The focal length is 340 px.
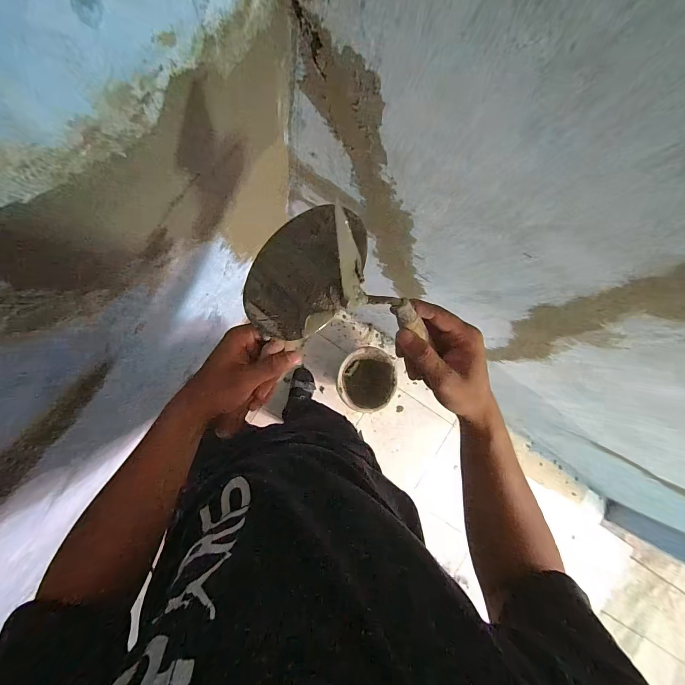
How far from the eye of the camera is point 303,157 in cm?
59.7

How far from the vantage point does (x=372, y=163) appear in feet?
1.653

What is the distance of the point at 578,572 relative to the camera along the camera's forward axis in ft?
6.075

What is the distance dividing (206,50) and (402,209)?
1.174ft

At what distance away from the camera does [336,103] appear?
1.425 ft

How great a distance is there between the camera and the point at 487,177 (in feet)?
1.338

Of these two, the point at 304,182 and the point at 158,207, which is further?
the point at 304,182

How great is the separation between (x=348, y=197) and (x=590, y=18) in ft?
1.400

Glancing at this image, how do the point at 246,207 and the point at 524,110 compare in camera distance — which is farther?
the point at 246,207

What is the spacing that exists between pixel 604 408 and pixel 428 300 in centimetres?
58.8

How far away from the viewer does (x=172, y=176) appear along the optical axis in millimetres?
344

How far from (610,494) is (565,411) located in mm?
999

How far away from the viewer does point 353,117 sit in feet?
1.449

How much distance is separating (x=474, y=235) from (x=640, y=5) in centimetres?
31.3

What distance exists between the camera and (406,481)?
1437 millimetres

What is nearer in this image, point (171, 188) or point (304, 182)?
point (171, 188)

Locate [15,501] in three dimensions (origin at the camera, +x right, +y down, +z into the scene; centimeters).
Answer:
(-44.8, 21.8, 46.1)

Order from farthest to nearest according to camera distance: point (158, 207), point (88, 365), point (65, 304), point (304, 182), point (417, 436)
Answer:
1. point (417, 436)
2. point (304, 182)
3. point (88, 365)
4. point (158, 207)
5. point (65, 304)

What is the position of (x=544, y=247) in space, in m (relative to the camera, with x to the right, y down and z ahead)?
(0.275, -0.130, 0.458)

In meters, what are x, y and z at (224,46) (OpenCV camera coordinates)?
(-0.104, -0.262, 0.297)

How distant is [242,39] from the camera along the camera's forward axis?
314mm

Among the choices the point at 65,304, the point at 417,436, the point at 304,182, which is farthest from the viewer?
the point at 417,436

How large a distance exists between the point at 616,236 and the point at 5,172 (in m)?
0.540
